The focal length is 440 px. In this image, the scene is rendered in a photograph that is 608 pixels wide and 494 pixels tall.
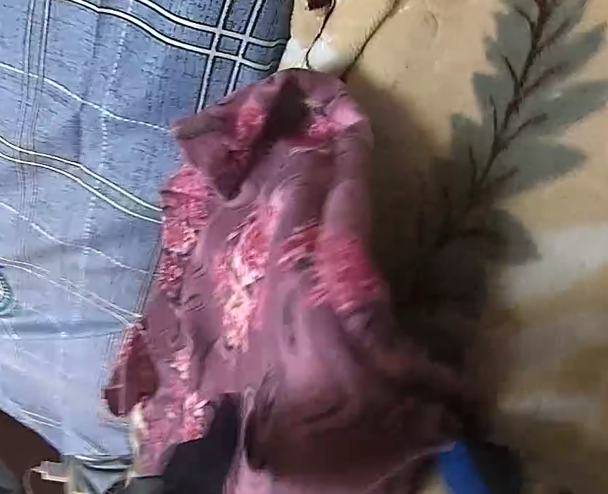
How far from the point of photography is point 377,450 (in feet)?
0.301

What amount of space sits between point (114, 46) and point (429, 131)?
21.1 centimetres

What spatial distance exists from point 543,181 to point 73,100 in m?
0.300

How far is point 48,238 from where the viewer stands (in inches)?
14.58

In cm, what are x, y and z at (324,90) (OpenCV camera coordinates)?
(0.7, -5.9, 16.0)

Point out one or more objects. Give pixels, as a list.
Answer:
- purple cloth [282, 314]

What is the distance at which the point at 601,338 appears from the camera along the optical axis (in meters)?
0.073

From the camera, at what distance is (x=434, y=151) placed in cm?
14.1

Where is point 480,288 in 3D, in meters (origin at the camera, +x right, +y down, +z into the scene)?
(0.045, 0.010, 0.107)

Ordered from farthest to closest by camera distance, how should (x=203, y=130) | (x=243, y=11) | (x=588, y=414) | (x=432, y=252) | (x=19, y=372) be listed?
(x=19, y=372), (x=243, y=11), (x=203, y=130), (x=432, y=252), (x=588, y=414)

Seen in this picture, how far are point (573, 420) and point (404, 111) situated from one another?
122mm

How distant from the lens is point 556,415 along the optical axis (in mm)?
78

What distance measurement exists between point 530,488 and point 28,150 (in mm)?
389

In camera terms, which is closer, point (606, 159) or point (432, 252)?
point (606, 159)

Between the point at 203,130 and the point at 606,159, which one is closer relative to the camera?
the point at 606,159

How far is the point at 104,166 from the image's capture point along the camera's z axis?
1.005ft

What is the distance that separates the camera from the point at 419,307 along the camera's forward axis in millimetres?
130

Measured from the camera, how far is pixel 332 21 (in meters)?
0.179
